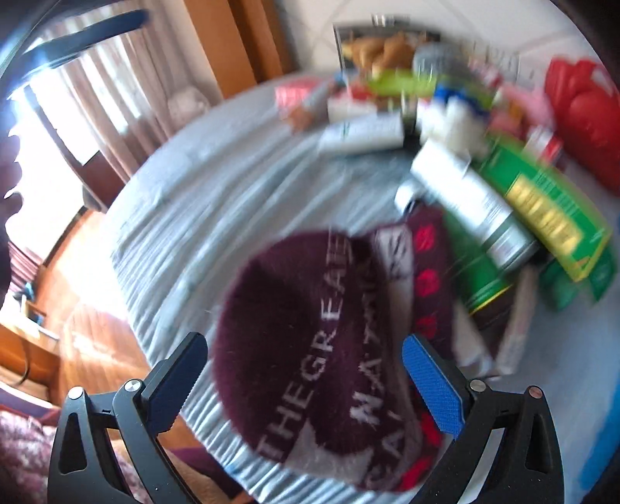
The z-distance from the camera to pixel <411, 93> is 22.8 centimeters.
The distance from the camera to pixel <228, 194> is 30.3 centimeters.
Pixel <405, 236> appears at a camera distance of 18.4 centimeters.
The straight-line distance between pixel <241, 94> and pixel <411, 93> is 62.0 centimeters.
